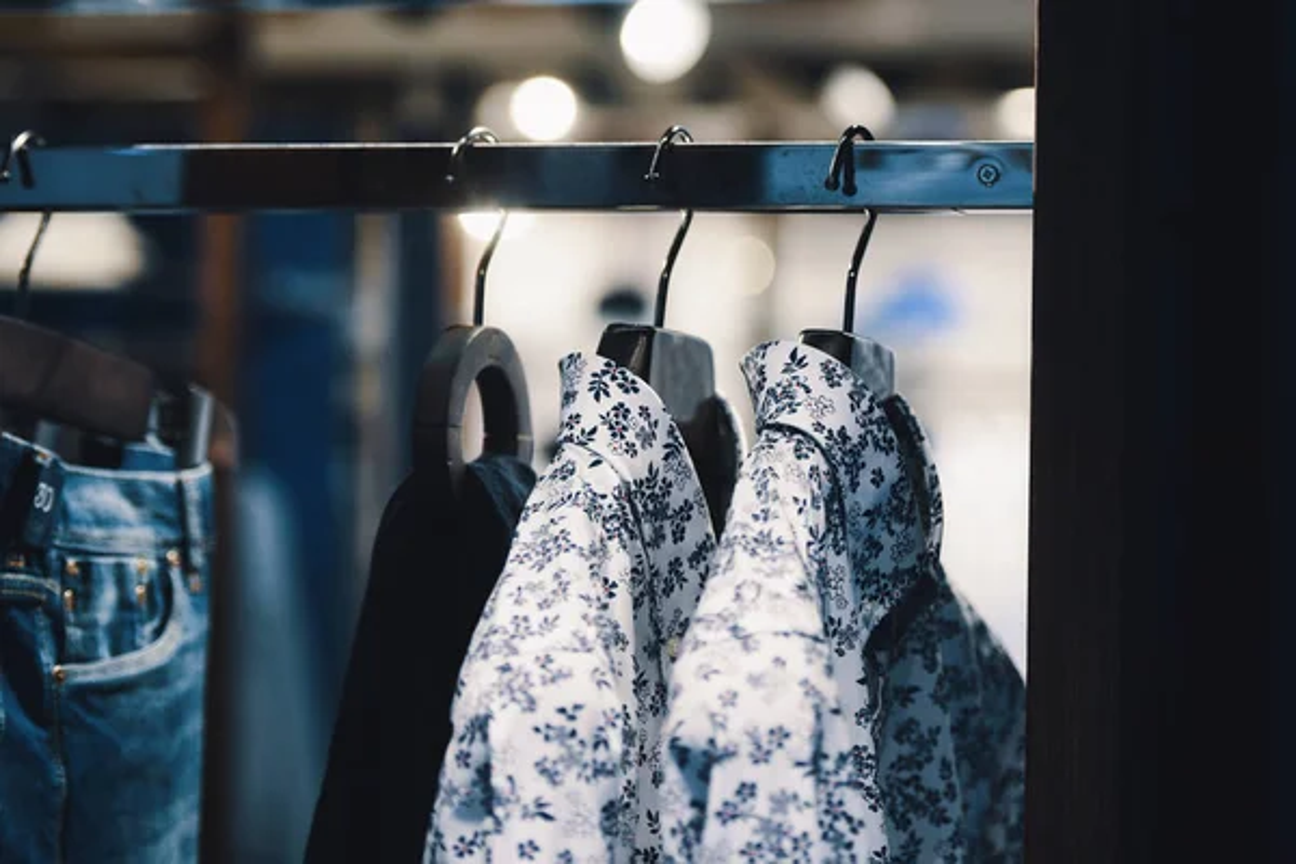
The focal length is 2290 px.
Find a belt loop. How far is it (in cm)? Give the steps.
Pixel: (193, 528)
Edge pixels: (189, 476), (197, 592)
Apparent size = √((197 − 189)² + (592 − 476)²) = 116 px
Real size ≈ 5.7 cm
Depth = focal length × real size ÷ apparent size = 2290 × 5.7 ÷ 116 = 112.5 cm
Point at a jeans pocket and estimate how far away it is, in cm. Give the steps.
Pixel: (128, 625)
Edge pixels: (68, 681), (182, 577)
Apparent size = √((182 − 68)² + (681 − 577)²) = 154 px
Real size ≈ 7.1 cm
Depth = focal length × real size ÷ apparent size = 2290 × 7.1 ÷ 154 = 105.6 cm
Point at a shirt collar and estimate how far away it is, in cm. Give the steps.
Pixel: (852, 463)
Edge pixels: (785, 342), (910, 588)
Apparent size = √((910 − 785)² + (588 − 342)²) = 276 px
Real size ≈ 11.1 cm
Depth = focal length × real size ÷ apparent size = 2290 × 11.1 ÷ 276 = 92.1 cm
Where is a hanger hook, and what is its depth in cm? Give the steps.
Pixel: (849, 189)
Edge pixels: (849, 126), (854, 327)
Apparent size = √((854 − 849)² + (327 − 126)²) = 201 px
Real size ≈ 8.3 cm
Depth = focal length × real size ÷ apparent size = 2290 × 8.3 ÷ 201 = 94.6 cm
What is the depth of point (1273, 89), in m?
0.776
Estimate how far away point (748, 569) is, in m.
0.827
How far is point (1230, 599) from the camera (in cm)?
78.3
